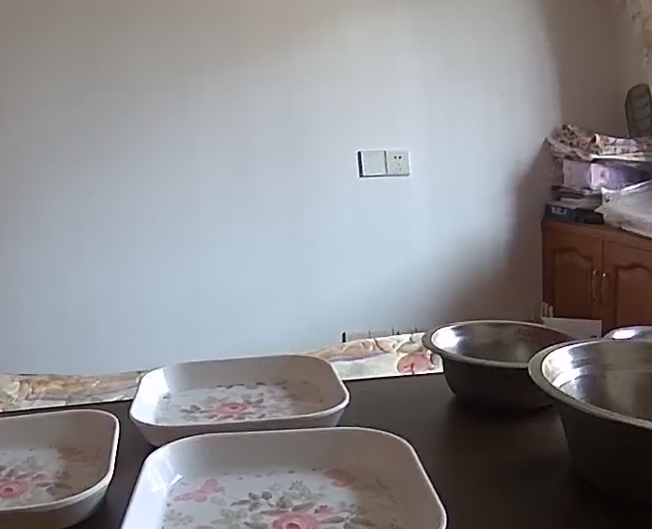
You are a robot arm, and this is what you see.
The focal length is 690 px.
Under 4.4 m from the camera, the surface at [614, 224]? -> Yes.
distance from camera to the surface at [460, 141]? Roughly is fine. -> Approximately 2.4 m.
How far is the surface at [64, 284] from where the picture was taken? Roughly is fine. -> The camera is 2.1 m from the surface at [64, 284].
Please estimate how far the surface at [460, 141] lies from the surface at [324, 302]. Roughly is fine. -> Just about 0.7 m.
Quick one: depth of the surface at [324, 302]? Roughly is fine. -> 2.3 m, roughly.
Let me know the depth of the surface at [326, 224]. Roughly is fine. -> About 2.3 m from the camera.
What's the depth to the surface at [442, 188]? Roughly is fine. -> It's roughly 2.4 m from the lens.
